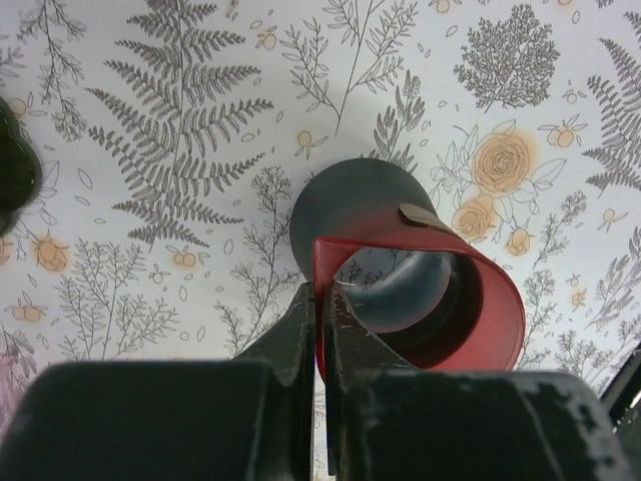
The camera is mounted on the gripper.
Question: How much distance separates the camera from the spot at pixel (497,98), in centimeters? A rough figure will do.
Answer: approximately 24 cm

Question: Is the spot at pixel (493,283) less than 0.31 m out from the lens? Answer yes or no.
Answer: yes

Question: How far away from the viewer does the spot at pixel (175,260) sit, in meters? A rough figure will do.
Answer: approximately 0.25 m

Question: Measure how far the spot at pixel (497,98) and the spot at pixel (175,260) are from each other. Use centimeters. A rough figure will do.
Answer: approximately 22 cm

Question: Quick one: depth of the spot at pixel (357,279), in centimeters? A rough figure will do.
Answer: approximately 26 cm

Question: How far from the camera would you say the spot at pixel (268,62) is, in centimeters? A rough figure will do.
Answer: approximately 22 cm

